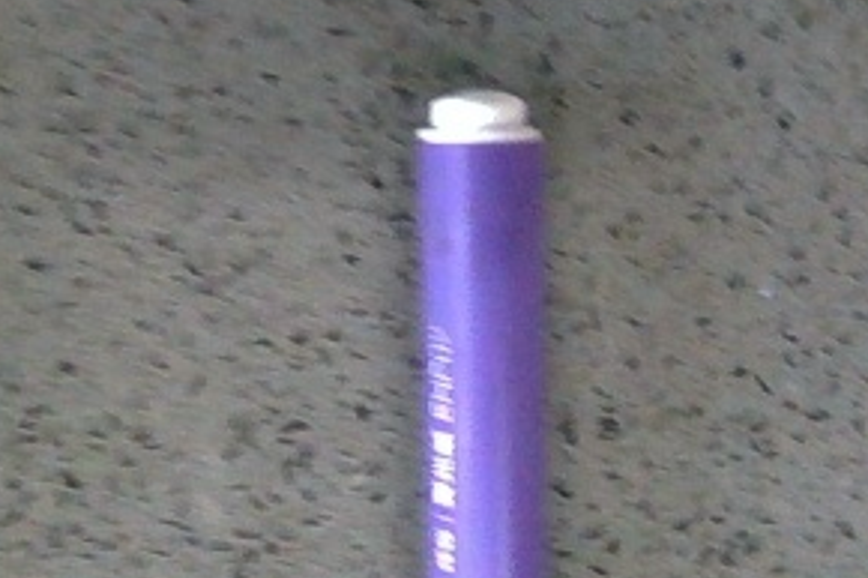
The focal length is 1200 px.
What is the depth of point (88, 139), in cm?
15.8
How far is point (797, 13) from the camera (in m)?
0.161
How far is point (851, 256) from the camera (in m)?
0.161
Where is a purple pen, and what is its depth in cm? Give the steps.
Position in the image: (477, 172)
Endpoints: (426, 452), (543, 452)
Size in the image = 543 − 426 = 117 px
Real size ≈ 1.5 cm
Distance from the camera = focal length × real size ÷ size in the image = 1200 × 1.5 ÷ 117 = 15.4 cm
